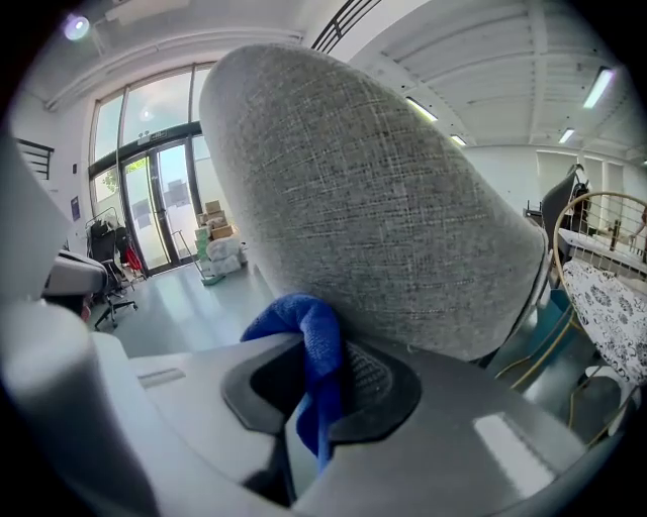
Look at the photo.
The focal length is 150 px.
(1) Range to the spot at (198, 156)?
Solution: 83.6 inches
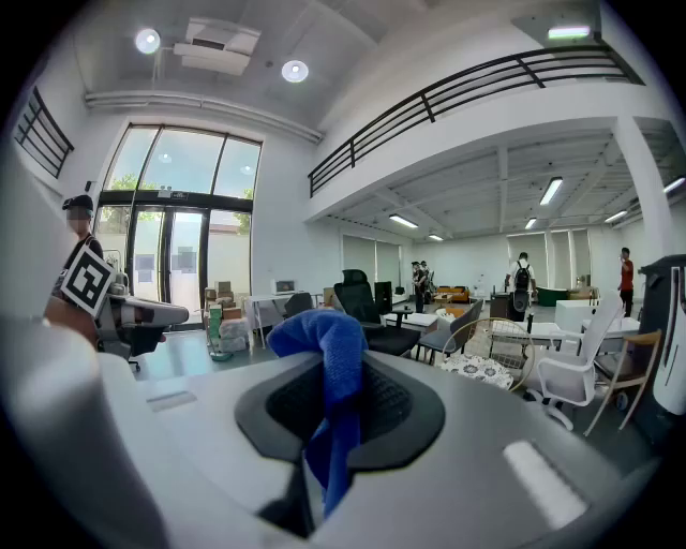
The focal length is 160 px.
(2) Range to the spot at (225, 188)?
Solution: 110.6 inches
